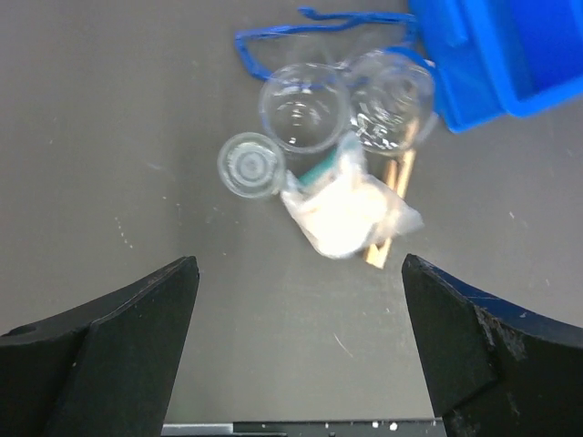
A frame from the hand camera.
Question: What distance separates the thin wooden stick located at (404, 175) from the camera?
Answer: About 29.6 centimetres

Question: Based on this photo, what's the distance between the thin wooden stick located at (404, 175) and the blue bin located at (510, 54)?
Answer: About 14.5 centimetres

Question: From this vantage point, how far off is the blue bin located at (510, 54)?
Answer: About 30.6 centimetres

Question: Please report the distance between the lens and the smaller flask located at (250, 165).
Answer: About 21.1 centimetres

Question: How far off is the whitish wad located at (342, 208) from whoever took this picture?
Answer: About 26.4 centimetres

